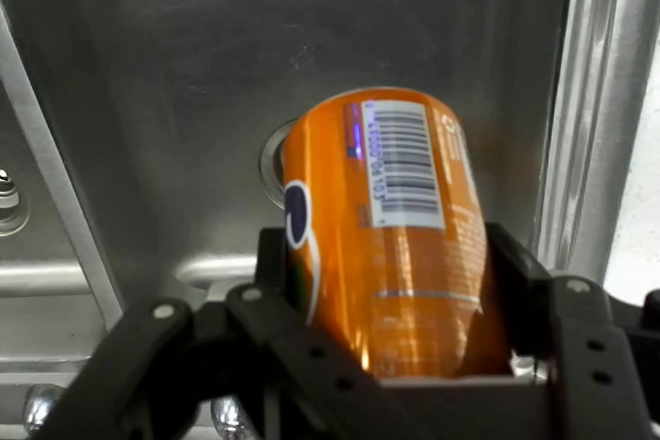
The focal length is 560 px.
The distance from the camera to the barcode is 14.0 cm.
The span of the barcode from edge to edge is 1.8 cm.
